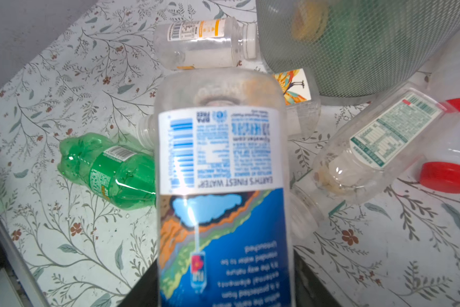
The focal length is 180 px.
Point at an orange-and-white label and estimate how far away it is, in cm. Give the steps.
Position in the image: (183, 30)
Opposite edges: (167, 31), (224, 28)
Apparent span = sqrt((224 - 167)^2 + (31 - 28)^2) = 57 px
True span: about 8.1 cm
Distance from the camera = focal length * true span / apparent span = 180 * 8.1 / 57 = 25.6 cm
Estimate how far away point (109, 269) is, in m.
0.204
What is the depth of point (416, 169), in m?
0.187
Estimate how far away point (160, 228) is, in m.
0.066
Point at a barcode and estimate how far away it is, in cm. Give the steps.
Position in the image: (183, 170)
Opposite edges: (181, 119), (182, 186)
Apparent span = sqrt((182 - 181)^2 + (186 - 119)^2) = 67 px
True span: about 2.2 cm
Distance from the camera = focal length * true span / apparent span = 180 * 2.2 / 67 = 5.9 cm
